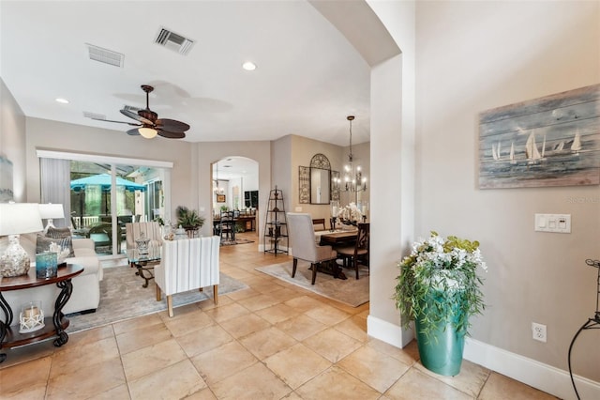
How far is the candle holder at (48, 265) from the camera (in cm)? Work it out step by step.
Opposite edges: (46, 251), (46, 278)
Actual span ≈ 24.4 cm
Span in pixels = 278 - 251 = 27 px
Focal length ≈ 250 px
Depth = focal length × actual span / span in pixels = 250 × 24.4 / 27 = 225.9 cm
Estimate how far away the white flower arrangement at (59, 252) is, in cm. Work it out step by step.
Opposite edges: (49, 245), (69, 254)
Actual span ≈ 25.8 cm
Span in pixels = √((69 - 49)² + (254 - 245)²) = 22 px
Depth = focal length × actual span / span in pixels = 250 × 25.8 / 22 = 293.2 cm
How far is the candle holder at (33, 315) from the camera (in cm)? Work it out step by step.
Opposite edges: (31, 302), (31, 332)
Actual span ≈ 27.4 cm
Span in pixels = 332 - 302 = 30 px
Depth = focal length × actual span / span in pixels = 250 × 27.4 / 30 = 228.3 cm
